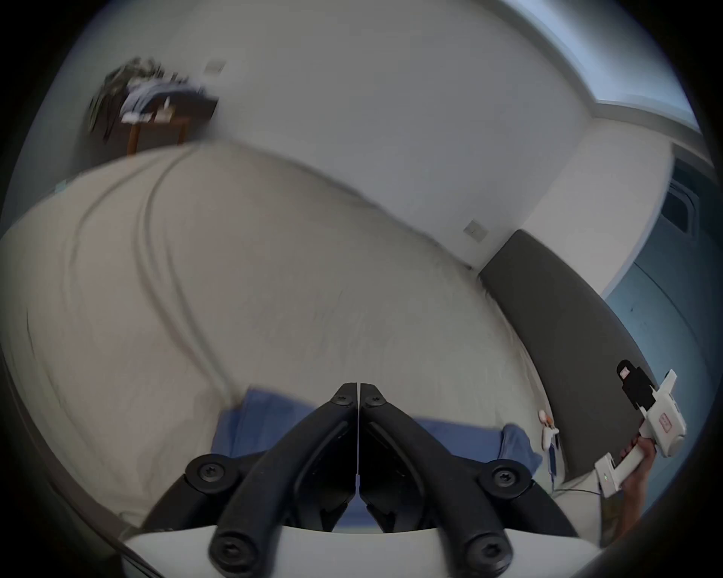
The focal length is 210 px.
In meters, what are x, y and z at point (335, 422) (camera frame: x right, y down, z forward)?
(-0.010, 0.050, 0.071)

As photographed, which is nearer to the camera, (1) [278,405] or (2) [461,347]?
(1) [278,405]

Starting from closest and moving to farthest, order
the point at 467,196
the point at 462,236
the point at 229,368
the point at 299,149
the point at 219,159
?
1. the point at 229,368
2. the point at 219,159
3. the point at 299,149
4. the point at 467,196
5. the point at 462,236

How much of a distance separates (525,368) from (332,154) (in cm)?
152.8

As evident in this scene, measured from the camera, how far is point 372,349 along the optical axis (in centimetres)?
39.2

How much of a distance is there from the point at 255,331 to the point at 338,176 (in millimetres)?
1162

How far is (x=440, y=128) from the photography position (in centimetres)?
96.4

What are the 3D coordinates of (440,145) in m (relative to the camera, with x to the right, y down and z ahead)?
(0.466, -0.858, 1.027)

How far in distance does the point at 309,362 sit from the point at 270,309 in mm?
111

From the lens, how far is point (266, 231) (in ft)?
1.581

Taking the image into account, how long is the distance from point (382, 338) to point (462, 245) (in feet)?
4.125

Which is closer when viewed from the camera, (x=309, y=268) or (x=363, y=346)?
(x=363, y=346)

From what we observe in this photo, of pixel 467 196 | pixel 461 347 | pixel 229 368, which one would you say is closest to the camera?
pixel 229 368

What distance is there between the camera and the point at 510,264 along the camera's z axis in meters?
1.204

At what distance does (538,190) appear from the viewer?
1089mm

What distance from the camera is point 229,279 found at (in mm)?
326

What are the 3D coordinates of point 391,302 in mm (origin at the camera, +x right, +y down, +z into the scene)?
(76, 32, 544)

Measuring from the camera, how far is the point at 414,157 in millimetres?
1089

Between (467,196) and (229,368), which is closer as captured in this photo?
(229,368)

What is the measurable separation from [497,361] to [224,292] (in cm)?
82.3

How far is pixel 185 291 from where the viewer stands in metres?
0.257

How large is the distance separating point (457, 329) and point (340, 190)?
0.945 metres

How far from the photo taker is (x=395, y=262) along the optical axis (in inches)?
29.43
